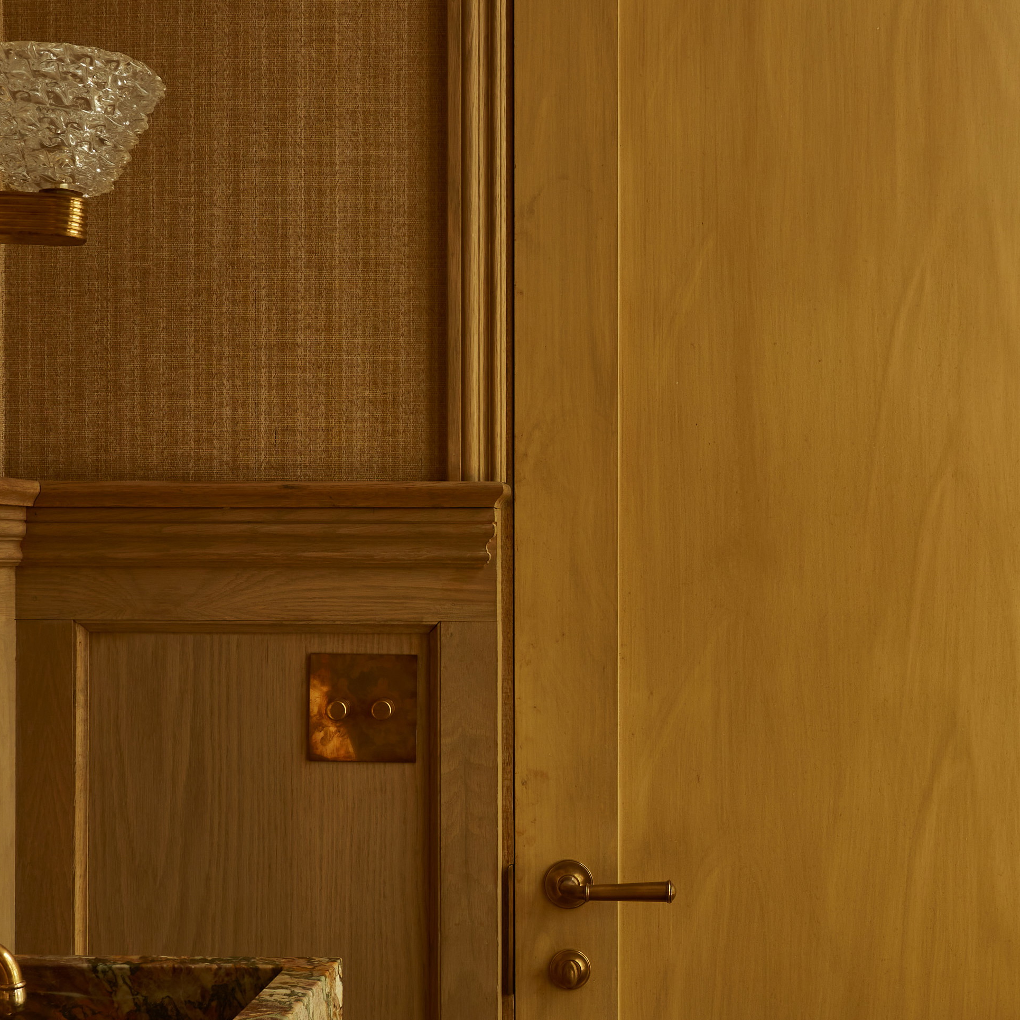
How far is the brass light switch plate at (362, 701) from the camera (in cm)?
197.4
